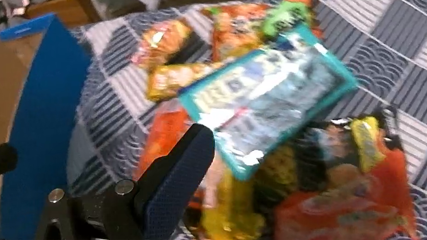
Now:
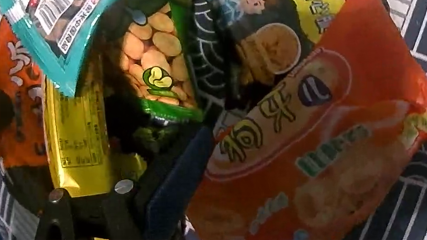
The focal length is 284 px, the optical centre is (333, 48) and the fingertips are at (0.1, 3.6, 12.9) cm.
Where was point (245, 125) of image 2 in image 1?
[322, 196]
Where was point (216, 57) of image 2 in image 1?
[314, 174]
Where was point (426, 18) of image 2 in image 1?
out of view
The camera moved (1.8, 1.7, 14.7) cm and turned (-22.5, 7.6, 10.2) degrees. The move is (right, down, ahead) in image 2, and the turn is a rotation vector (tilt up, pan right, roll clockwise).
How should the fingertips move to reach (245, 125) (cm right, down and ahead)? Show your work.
Same point in image 1: (322, 196)
Lens distortion: too large to triangulate
Depth by eye ≈ 11.2 cm
Right of the camera ≈ -3.7 cm
Down from the camera ≈ 3.2 cm
Offset = (right, down, depth) - fingertips = (-3.7, 3.2, 11.2) - (0.1, 3.6, 12.9) = (-3.8, -0.4, -1.7) cm
Would the fingertips close on that exact spot? maybe
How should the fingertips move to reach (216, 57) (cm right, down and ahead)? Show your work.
Same point in image 1: (314, 174)
Lens distortion: too large to triangulate
Depth by eye ≈ 15.6 cm
Right of the camera ≈ -6.8 cm
Down from the camera ≈ 0.5 cm
Offset = (right, down, depth) - fingertips = (-6.8, 0.5, 15.6) - (0.1, 3.6, 12.9) = (-6.9, -3.1, 2.7) cm
Would the fingertips close on that exact spot? no
